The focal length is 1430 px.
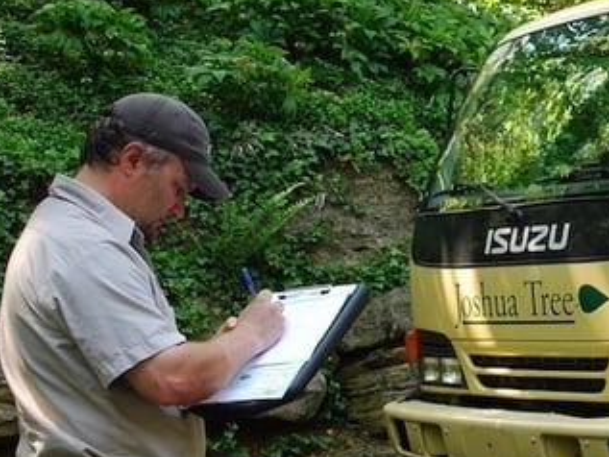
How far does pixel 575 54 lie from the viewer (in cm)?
641

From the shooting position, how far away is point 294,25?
11.2 meters

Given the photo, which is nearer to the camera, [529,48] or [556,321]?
[556,321]

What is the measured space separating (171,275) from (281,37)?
11.0 feet

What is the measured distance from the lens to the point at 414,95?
35.3 ft

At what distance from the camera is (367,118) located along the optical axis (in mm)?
9822

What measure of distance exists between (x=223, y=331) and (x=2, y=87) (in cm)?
704

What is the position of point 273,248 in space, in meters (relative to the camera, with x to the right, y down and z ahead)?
(-0.18, 0.12, 8.61)

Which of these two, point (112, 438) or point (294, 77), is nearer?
point (112, 438)

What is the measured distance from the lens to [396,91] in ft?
35.1

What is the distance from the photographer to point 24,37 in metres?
10.2

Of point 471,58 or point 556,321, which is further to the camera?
point 471,58

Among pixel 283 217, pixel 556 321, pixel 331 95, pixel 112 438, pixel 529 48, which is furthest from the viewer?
pixel 331 95

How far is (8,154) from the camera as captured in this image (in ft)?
27.7

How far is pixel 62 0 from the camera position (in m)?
10.2

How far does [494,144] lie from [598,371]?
1.29 m

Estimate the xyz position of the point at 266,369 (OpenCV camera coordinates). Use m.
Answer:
(-0.08, 0.31, 3.19)

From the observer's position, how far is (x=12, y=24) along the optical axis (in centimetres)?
1039

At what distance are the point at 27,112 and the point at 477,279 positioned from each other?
4.66m

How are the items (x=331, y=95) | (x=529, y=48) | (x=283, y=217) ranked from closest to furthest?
(x=529, y=48) < (x=283, y=217) < (x=331, y=95)

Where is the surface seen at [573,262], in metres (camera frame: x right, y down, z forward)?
(1.05, 0.13, 5.54)

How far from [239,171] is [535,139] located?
11.0ft

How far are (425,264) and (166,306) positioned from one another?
3.21 meters
